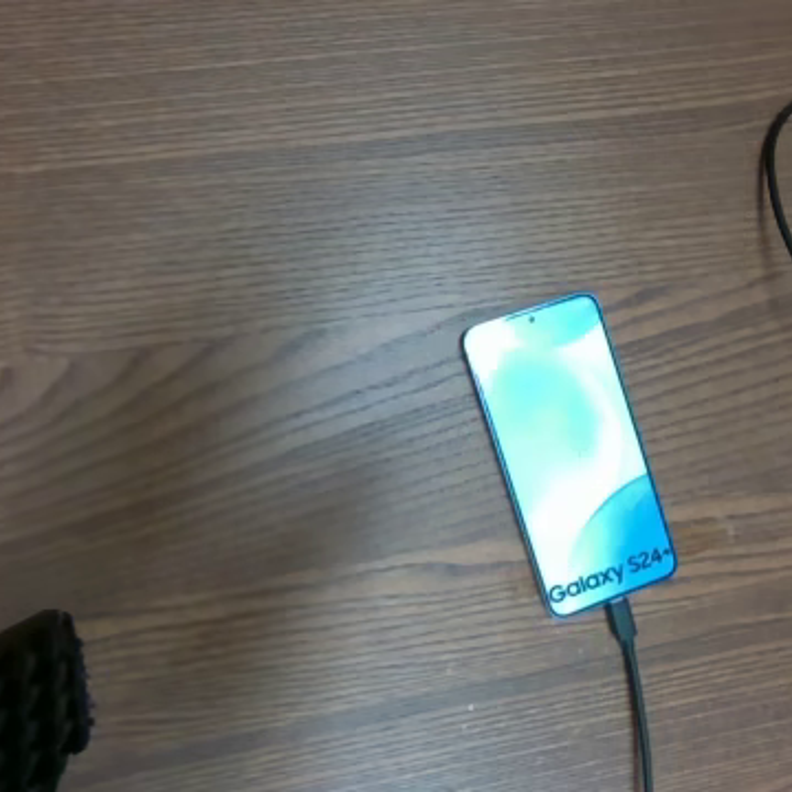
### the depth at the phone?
14.5 inches

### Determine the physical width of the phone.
2.9 inches

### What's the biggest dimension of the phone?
6.2 inches

